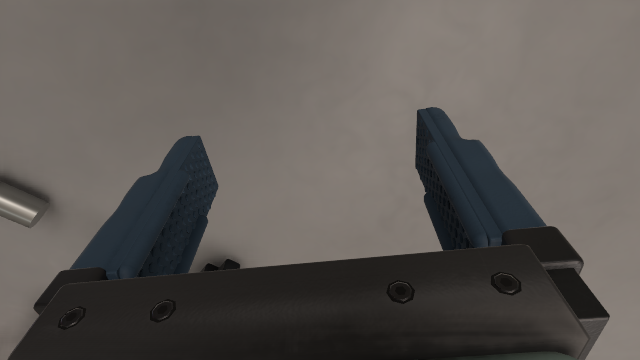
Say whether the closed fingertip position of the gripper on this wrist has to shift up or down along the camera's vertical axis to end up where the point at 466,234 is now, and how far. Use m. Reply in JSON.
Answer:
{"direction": "down", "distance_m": 0.027}

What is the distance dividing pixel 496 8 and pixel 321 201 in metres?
0.18

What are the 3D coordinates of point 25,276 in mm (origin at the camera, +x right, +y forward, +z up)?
(-297, 349, -97)

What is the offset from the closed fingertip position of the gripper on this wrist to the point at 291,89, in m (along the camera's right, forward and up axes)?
(-0.015, 0.084, 0.049)

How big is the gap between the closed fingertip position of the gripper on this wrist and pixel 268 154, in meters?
0.12

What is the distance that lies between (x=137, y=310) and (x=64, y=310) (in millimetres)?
15

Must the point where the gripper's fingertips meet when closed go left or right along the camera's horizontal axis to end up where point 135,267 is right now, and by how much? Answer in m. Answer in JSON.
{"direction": "left", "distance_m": 0.044}

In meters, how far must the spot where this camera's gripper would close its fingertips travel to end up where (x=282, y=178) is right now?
0.13

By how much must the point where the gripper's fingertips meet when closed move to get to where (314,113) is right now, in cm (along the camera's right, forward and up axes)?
(0.0, 9.4, 3.5)

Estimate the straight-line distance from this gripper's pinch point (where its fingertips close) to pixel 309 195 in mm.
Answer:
139

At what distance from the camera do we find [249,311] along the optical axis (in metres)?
0.06

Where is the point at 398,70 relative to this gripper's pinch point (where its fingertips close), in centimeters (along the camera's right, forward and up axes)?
(5.6, 7.7, 6.0)

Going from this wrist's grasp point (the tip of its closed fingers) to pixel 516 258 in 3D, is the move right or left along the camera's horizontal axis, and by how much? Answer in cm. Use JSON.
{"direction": "right", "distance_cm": 4.0}

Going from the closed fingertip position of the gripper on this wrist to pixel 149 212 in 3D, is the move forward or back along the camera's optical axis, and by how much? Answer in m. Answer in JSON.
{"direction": "back", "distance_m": 0.046}

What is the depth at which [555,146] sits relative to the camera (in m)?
0.26

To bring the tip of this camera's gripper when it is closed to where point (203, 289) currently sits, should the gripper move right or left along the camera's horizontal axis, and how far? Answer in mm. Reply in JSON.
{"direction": "left", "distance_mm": 18}

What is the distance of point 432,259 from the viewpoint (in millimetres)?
65

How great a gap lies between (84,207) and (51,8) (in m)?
0.16

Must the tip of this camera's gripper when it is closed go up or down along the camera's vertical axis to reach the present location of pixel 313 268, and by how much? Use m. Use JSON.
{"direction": "down", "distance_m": 0.030}

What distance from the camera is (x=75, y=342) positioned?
0.06 m
